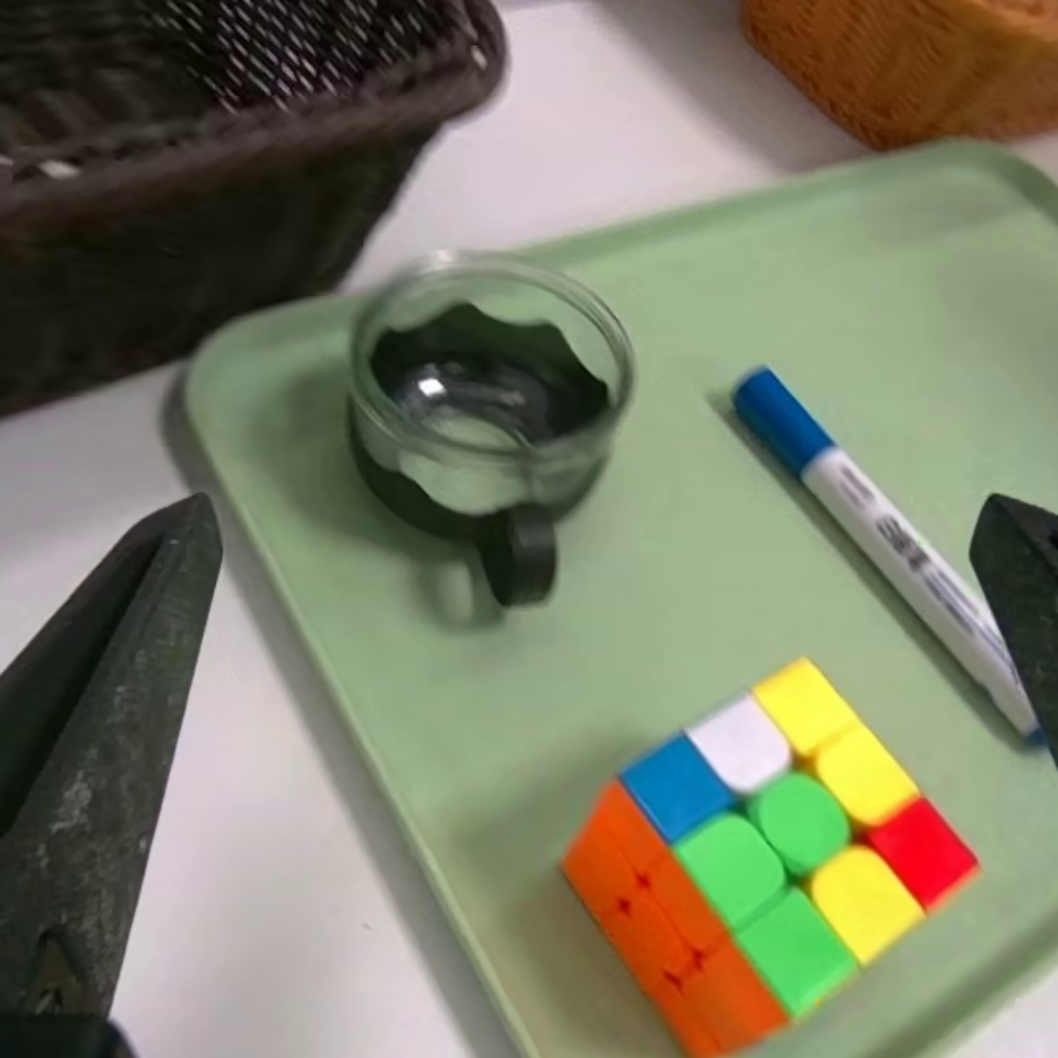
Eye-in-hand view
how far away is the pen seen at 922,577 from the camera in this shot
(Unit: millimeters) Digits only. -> 294
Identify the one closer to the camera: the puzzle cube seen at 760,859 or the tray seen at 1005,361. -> puzzle cube
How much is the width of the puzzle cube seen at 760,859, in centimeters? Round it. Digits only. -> 5
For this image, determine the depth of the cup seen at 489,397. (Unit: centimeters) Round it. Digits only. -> 31
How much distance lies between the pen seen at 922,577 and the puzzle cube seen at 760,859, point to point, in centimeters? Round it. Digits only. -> 13
